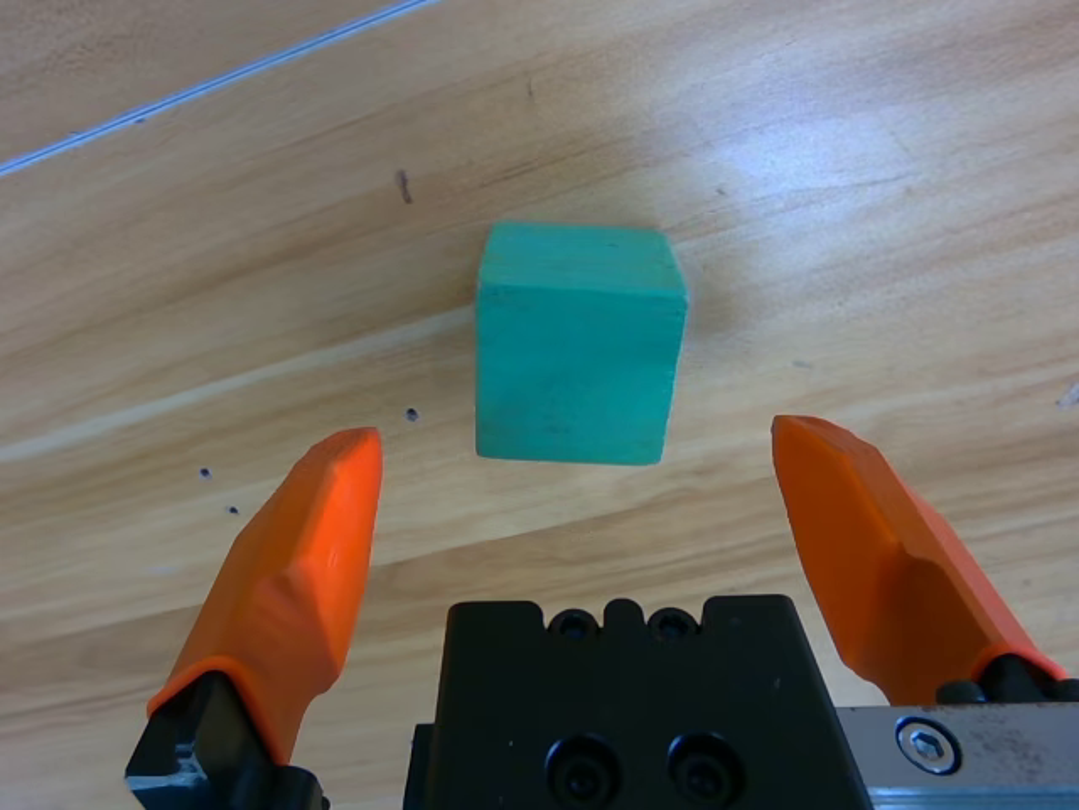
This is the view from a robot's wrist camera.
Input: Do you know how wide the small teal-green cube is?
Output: 0.039 meters
